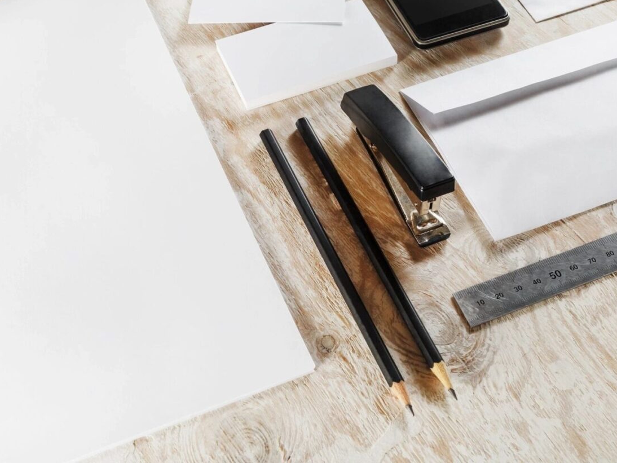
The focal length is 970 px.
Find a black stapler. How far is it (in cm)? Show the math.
Location: (402, 163)
Endpoints: (360, 88), (444, 237)
Size in the image = sqrt((444 - 360)^2 + (237 - 88)^2) = 171 px
Real size ≈ 8.6 cm
Distance from the camera = focal length * real size / size in the image = 970 * 8.6 / 171 = 48.8 cm
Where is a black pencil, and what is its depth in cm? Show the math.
Location: (336, 271)
Endpoints: (265, 129), (413, 414)
Size in the image = sqrt((413 - 265)^2 + (414 - 129)^2) = 321 px
Real size ≈ 15.7 cm
Distance from the camera = focal length * real size / size in the image = 970 * 15.7 / 321 = 47.4 cm
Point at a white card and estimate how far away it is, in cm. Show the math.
Location: (303, 55)
Endpoints: (229, 71), (386, 38)
Size in the image = sqrt((386 - 229)^2 + (71 - 38)^2) = 160 px
Real size ≈ 9.1 cm
Distance from the camera = focal length * real size / size in the image = 970 * 9.1 / 160 = 55.2 cm
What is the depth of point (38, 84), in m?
0.550
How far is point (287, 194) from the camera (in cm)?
51.0
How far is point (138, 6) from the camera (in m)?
0.580
